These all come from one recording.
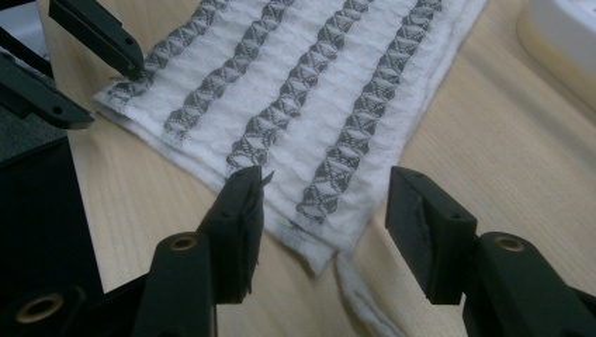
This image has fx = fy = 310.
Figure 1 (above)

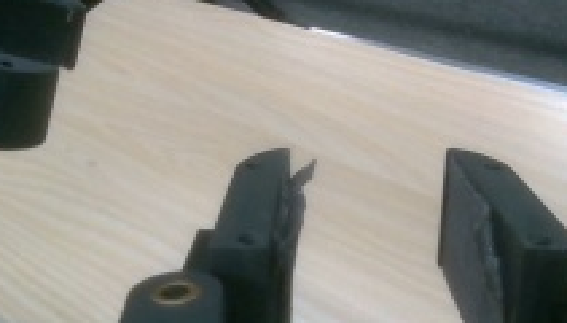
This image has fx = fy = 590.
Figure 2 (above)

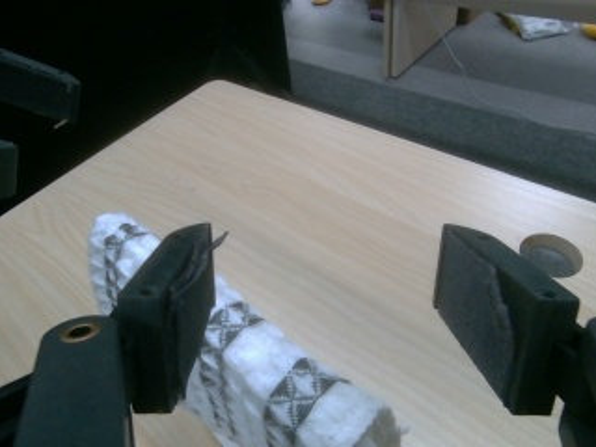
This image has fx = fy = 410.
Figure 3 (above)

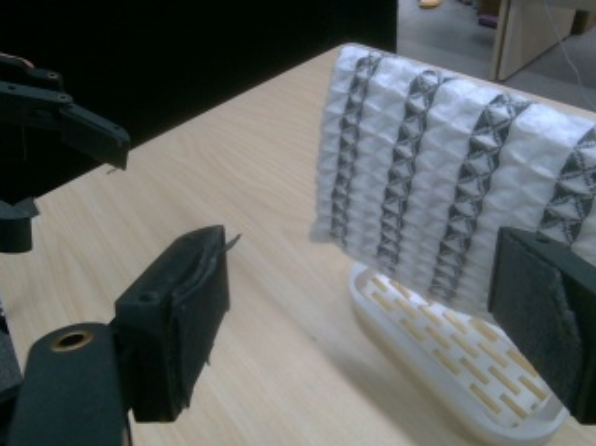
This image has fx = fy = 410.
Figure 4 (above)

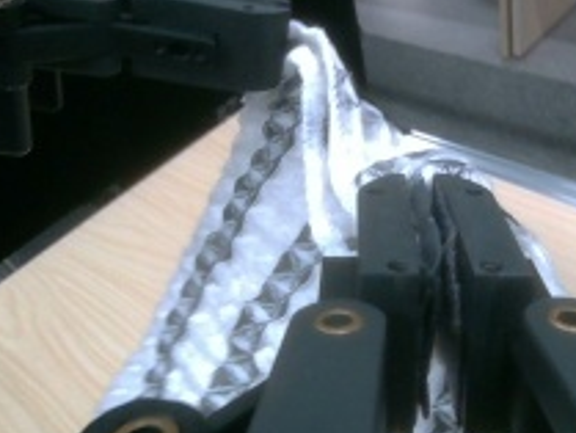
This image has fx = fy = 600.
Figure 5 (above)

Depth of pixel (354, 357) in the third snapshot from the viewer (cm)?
32.1 centimetres.
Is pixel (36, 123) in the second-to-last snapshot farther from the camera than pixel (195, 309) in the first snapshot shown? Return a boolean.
True
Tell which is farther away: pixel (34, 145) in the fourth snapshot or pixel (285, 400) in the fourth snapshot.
Pixel (34, 145) in the fourth snapshot.
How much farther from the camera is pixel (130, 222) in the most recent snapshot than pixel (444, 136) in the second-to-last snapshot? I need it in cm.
45.3 centimetres.
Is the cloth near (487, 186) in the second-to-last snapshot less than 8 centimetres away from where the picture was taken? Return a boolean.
False
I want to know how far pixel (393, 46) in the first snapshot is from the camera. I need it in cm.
15.6 centimetres.
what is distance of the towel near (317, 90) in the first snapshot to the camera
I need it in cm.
14.7 centimetres.
